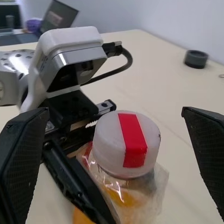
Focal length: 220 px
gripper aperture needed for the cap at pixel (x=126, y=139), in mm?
About 36 millimetres, judging by the image.
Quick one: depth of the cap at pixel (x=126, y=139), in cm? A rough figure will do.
It's about 11 centimetres away.
